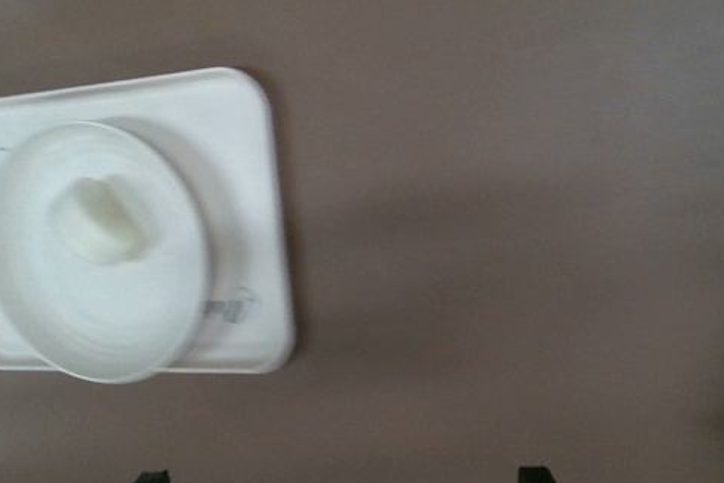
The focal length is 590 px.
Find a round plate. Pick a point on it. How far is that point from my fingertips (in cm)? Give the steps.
Where the fingertips would meet: at (346, 479), depth ≈ 16.4 cm
Round plate: at (113, 324), depth ≈ 46.3 cm
Ahead = object depth − fingertip depth = 46.3 − 16.4 = 29.9 cm
Right of the fingertips ≈ -20.4 cm
Down from the fingertips ≈ -1.3 cm
Distance = √(ahead² + right² + down²) = √(29.9² + (-20.4)² + (-1.3)²) = 36.2 cm
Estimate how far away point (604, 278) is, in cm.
37.0
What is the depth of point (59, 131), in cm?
43.9
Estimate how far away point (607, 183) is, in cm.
35.9
